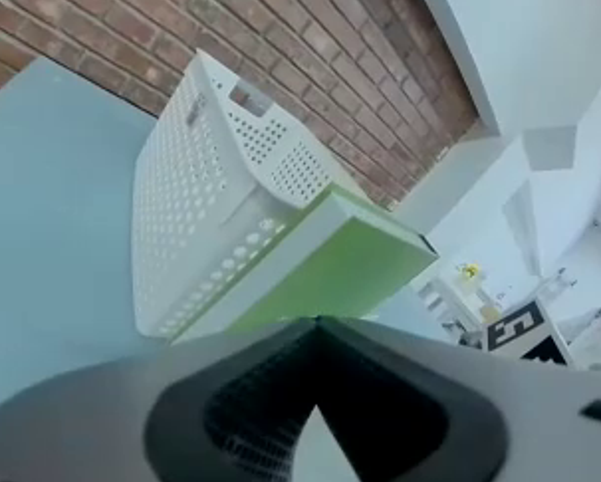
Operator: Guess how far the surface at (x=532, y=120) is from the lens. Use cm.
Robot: 89.7 centimetres
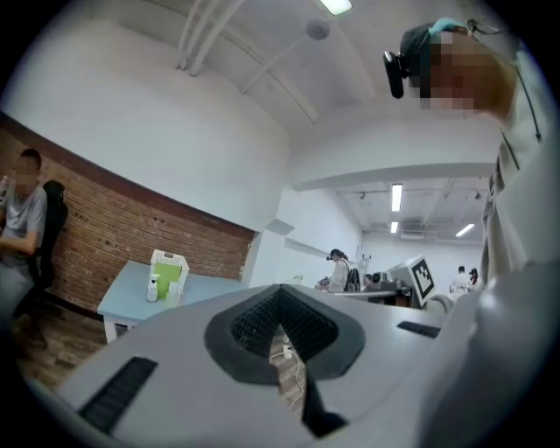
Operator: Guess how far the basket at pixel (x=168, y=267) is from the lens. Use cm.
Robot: 62.3 centimetres
